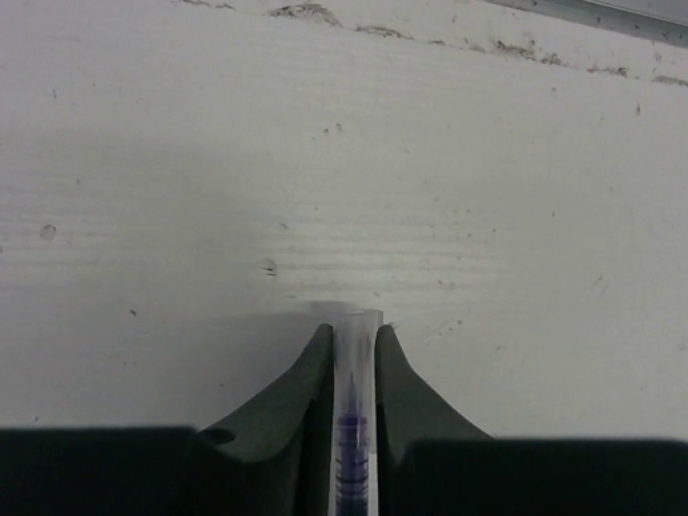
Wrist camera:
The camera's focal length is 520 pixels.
<question>Can you tell how far the spot at pixel (344, 146) is from the camera (mm)?</question>
<answer>Around 167 millimeters.</answer>
<question>which is nearer, the spot at pixel (317, 311) or the spot at pixel (679, 282)</question>
<answer>The spot at pixel (317, 311).</answer>
<question>How far into the scene is the spot at pixel (326, 208), counting from the camera (mm)?</question>
<answer>Around 166 millimeters.</answer>
<question>Please tell me the depth of the spot at pixel (159, 75) as seen from the camera. [mm]</question>
<answer>Around 155 millimeters.</answer>
<question>camera to the spot at pixel (624, 263) distance pls
[mm]</question>
<answer>Around 191 millimeters.</answer>
